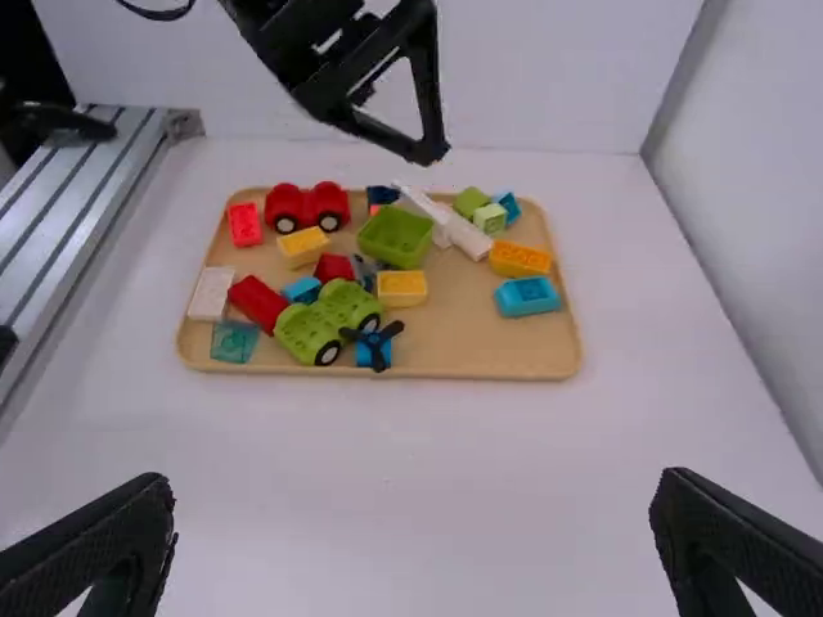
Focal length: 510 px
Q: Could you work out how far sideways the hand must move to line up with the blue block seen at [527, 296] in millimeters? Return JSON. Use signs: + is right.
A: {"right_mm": 112}
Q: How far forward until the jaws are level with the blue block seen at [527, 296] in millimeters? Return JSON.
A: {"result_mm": 393}
